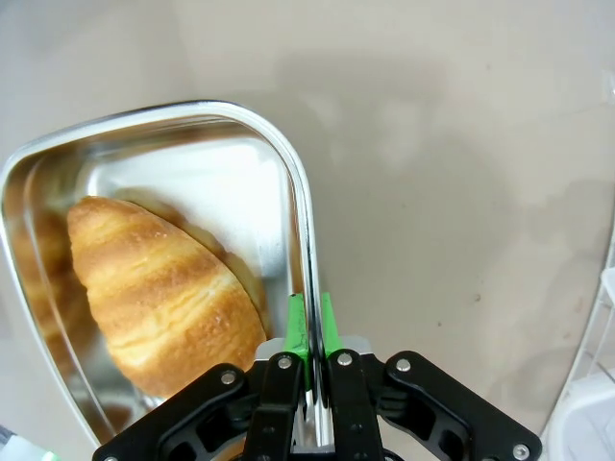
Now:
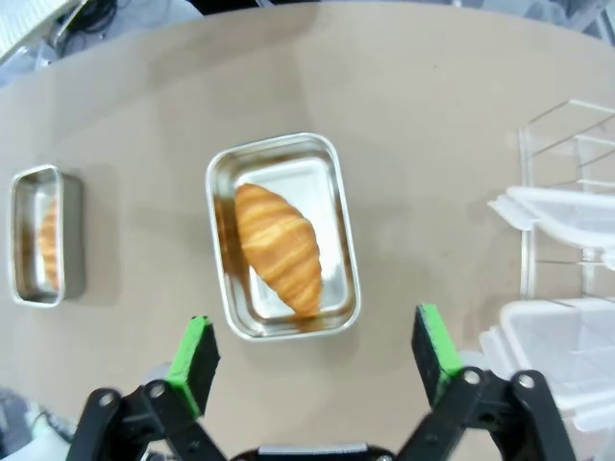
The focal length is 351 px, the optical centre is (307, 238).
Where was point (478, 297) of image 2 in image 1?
[518, 357]
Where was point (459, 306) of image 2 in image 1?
[488, 372]
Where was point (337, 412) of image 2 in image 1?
out of view
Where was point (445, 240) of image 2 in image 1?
[482, 277]
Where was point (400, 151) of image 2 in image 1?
[404, 96]
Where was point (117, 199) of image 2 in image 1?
out of view
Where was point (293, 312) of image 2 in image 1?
hidden
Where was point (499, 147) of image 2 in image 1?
[593, 100]
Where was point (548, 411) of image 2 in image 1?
on the gripper
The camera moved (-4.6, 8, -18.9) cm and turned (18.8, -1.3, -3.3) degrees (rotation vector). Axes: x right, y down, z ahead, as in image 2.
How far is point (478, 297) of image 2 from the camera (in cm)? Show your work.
Same point in image 1: (518, 357)
Lens distortion: too large to triangulate
Estimated depth ≈ 34.0 cm
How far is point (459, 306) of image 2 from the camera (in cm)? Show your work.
Same point in image 1: (488, 372)
Lens distortion: too large to triangulate
Estimated depth ≈ 34.3 cm
